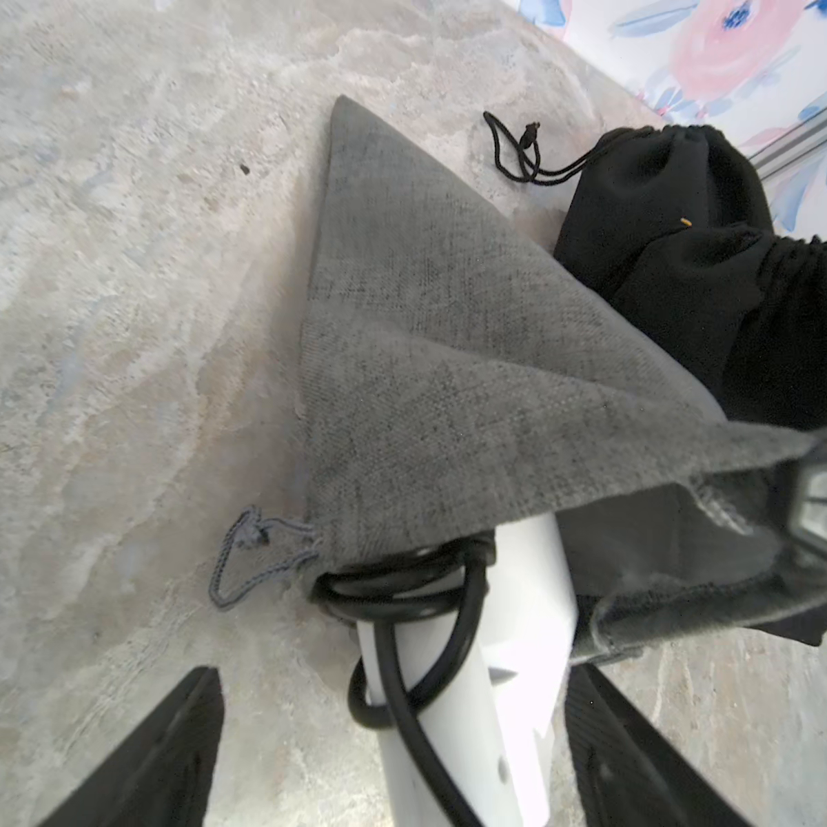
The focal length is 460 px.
Prompt: side-to-side offset of the grey drawstring pouch from fingertips
Use cm.
Response: right 2.7 cm

Prompt: Advance the TCP 4.6 cm along its approach direction: would it remain short of the grey drawstring pouch?
Response: yes

Prompt: In the gripper's own coordinates, how far up or down is the grey drawstring pouch from its approach axis? Use cm.
Response: up 4.8 cm

